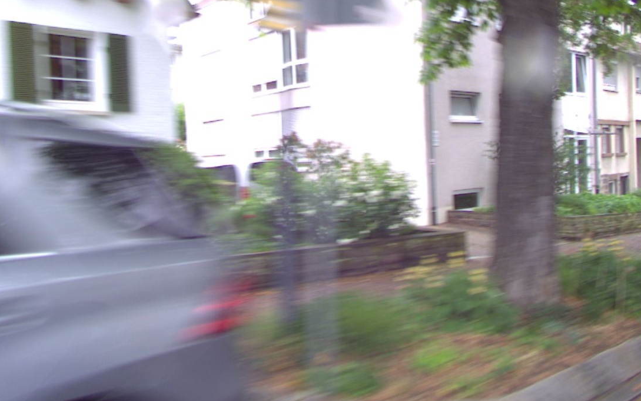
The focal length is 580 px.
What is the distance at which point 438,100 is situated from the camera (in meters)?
15.8

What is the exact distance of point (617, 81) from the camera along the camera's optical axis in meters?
24.4

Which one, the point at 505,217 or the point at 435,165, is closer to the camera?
the point at 505,217

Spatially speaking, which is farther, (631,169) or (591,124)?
(631,169)

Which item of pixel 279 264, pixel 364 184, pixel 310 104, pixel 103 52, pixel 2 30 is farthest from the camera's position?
pixel 310 104

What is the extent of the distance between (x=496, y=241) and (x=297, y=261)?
2.98 m

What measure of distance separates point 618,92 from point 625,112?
118 centimetres

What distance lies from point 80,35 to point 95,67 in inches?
21.8

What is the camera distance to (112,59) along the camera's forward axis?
972 cm

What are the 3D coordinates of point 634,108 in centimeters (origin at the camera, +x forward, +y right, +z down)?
(2539, 1335, -381)

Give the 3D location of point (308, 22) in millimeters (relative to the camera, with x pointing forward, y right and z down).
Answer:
(2953, -61, -874)

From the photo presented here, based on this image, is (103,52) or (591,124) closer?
(103,52)

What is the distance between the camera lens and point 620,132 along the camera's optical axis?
81.2 feet

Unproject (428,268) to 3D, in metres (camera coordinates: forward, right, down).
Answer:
(9.39, 1.70, 1.03)

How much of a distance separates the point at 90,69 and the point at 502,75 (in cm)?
720

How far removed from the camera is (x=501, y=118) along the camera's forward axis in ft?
18.8

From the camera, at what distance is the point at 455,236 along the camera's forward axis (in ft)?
34.2

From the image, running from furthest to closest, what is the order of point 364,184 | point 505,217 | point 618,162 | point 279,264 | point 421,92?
point 618,162, point 421,92, point 364,184, point 279,264, point 505,217

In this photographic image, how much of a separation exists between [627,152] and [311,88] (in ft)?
47.3

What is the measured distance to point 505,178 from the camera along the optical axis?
562 centimetres

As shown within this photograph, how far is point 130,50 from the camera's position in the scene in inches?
394

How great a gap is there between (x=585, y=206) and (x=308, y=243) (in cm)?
896

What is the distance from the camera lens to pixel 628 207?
1591 cm
